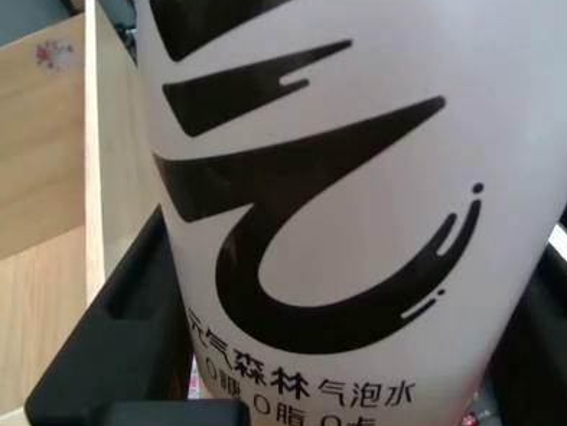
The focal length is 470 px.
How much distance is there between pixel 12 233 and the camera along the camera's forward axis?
1.182 meters

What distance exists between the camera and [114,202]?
0.569 m

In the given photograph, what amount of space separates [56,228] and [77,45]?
487mm

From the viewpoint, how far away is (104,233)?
0.497m

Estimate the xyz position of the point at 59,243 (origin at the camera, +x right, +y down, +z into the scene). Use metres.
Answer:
(-0.581, 0.078, 1.244)

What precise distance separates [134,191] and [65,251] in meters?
0.705

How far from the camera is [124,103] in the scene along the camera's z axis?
850 mm

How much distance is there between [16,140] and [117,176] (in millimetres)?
565

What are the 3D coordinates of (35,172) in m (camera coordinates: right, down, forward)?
(-0.574, -0.094, 1.101)

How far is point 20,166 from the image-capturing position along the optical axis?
1082mm

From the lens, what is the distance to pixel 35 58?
0.947 metres

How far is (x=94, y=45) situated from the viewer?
82.5 centimetres

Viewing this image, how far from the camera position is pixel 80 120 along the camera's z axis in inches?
41.21

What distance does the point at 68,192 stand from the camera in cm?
116.0

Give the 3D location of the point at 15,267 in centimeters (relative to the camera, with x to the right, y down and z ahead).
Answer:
(-69.9, 14.2, 125.2)
